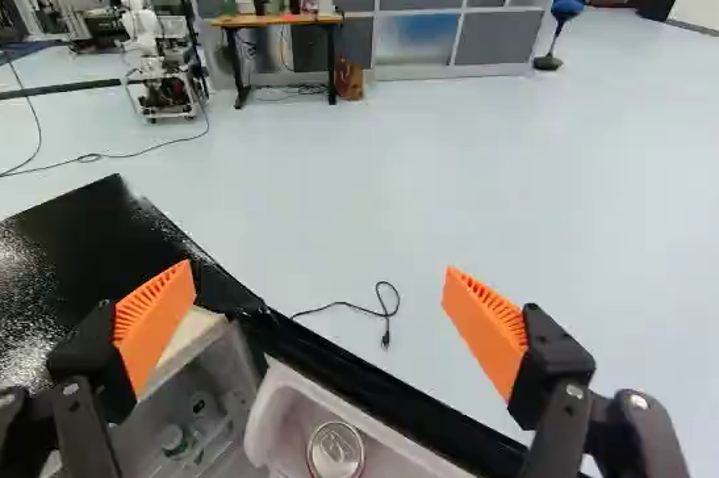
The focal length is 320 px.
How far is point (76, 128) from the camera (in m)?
2.661
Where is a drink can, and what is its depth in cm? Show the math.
Position in the image: (337, 455)
Edges: (306, 456), (364, 456)
Size in pixels = 364 - 306 = 58 px
True size ~ 5.4 cm
Distance from the camera = focal length * true size / size in pixels = 320 * 5.4 / 58 = 29.8 cm
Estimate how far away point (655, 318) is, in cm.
117.1
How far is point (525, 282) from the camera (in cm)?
132.0
